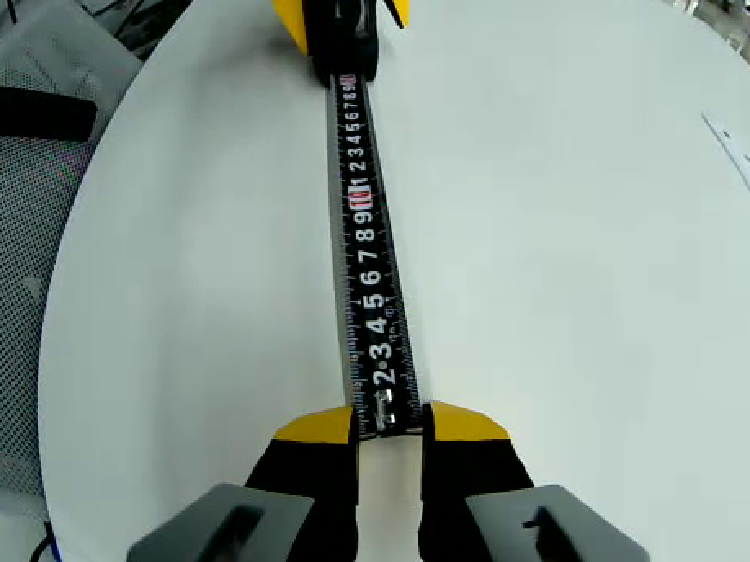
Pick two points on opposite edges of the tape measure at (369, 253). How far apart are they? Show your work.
True size: about 2.2 cm
Edge pixels: (341, 258), (393, 250)
Apparent size = sqrt((393 - 341)^2 + (258 - 250)^2) = 53 px
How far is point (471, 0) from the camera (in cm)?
30.4
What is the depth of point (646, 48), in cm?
29.5
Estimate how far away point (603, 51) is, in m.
0.271
